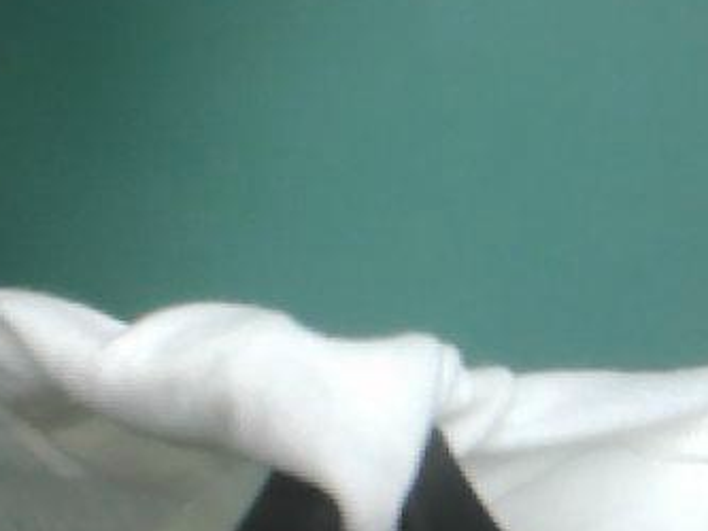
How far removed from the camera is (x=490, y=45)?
0.380 m

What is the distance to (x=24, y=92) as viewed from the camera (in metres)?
0.359

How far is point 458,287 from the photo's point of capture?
332mm

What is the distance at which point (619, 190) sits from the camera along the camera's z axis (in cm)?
35.3

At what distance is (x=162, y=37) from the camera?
1.226ft

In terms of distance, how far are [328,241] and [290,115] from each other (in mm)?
51

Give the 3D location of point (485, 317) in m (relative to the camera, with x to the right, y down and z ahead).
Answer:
(0.041, 0.016, 0.328)

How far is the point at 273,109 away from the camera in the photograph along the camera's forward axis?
36.1 centimetres

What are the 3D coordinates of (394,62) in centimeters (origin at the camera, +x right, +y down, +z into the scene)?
(1.4, -7.3, 37.4)

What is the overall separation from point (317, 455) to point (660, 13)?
1.079 ft

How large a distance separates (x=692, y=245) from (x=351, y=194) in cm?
11.3

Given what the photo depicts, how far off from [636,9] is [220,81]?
15.9 centimetres

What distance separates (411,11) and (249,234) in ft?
0.366

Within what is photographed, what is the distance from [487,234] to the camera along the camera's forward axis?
1.122 feet

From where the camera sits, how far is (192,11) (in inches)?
14.97

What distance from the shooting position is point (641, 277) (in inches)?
13.27

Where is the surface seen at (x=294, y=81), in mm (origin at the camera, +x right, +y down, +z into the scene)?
(-21, -65, 367)
